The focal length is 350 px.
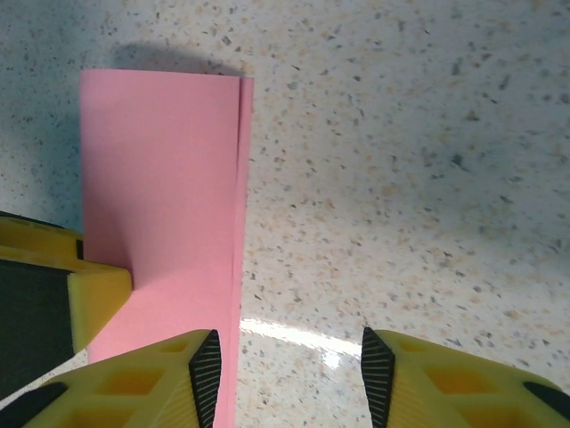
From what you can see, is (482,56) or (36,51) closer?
(482,56)

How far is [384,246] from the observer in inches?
5.47

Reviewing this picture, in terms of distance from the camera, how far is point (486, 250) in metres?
0.123

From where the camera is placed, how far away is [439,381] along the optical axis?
0.231 ft

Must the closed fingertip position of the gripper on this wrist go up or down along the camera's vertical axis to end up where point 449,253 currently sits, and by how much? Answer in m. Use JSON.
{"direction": "up", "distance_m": 0.021}

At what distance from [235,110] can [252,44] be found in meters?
0.029

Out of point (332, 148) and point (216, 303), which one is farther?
point (216, 303)

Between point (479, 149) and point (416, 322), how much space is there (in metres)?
0.069

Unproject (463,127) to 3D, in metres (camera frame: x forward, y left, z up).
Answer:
(0.122, -0.062, 0.032)

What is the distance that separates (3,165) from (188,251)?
180 mm

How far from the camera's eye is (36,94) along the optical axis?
8.71 inches

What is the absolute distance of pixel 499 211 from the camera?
0.120 metres

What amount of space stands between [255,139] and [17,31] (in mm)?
190

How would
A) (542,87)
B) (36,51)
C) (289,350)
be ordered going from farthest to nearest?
(36,51), (289,350), (542,87)

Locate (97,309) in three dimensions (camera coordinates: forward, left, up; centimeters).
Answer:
(15.1, 8.2, -4.0)

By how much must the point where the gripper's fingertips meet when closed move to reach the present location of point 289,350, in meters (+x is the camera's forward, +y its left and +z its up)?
(0.070, 0.000, -0.028)

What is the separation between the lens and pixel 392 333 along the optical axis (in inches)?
3.36

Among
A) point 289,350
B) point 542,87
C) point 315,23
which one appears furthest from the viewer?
point 289,350

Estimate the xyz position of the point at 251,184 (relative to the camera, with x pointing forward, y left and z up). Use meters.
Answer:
(0.161, 0.016, 0.015)

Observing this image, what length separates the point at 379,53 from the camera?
0.131 metres

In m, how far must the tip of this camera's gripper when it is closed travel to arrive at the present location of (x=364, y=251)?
0.062

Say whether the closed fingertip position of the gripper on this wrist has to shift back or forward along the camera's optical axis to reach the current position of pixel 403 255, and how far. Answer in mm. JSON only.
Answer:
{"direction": "forward", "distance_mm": 43}

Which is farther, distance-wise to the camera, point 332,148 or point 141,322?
point 141,322

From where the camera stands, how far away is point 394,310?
140 millimetres

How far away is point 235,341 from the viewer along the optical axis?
177mm

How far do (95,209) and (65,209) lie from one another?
0.065m

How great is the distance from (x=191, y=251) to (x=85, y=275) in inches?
1.86
